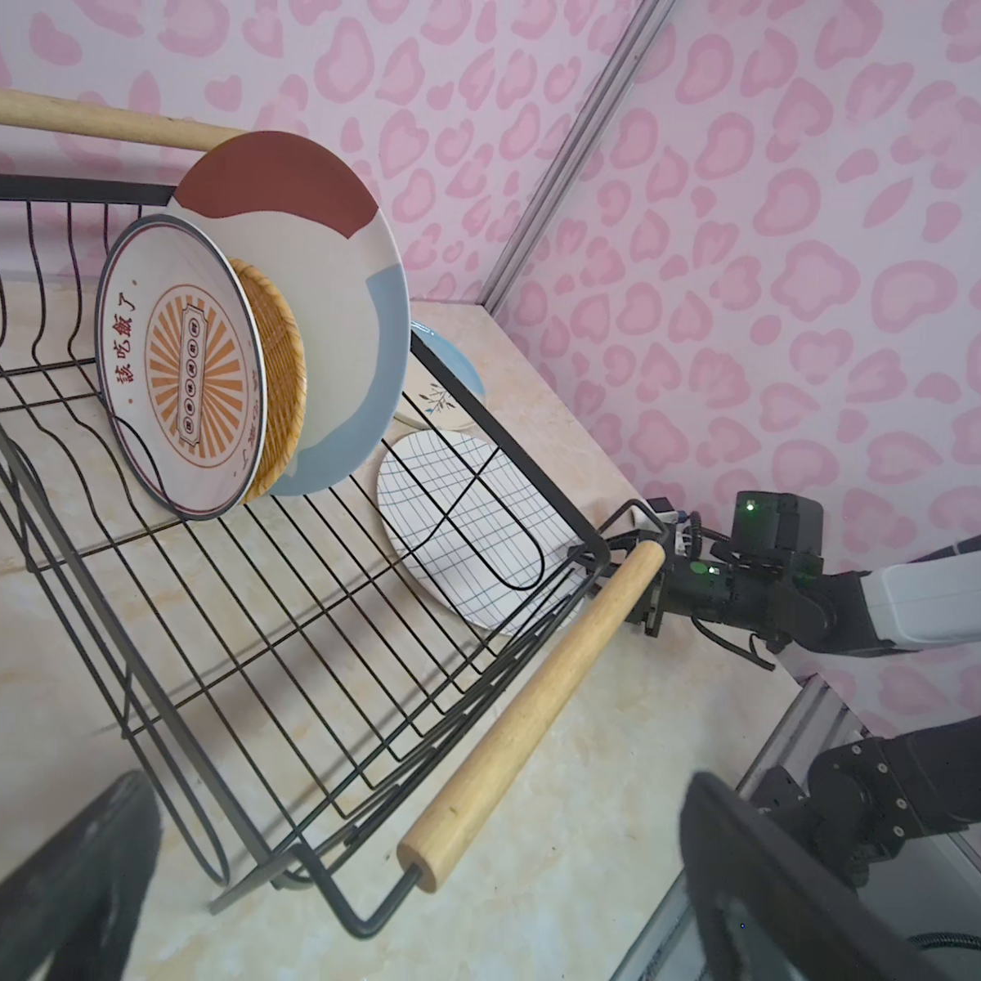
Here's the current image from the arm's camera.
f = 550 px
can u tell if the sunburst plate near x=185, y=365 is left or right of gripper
left
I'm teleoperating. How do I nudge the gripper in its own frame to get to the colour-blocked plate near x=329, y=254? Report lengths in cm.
left: 5.5, up: 5.3, forward: 36.5
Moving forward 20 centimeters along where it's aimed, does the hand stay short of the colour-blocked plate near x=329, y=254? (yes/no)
yes
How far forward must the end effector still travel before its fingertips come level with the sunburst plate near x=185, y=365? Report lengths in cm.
34.6
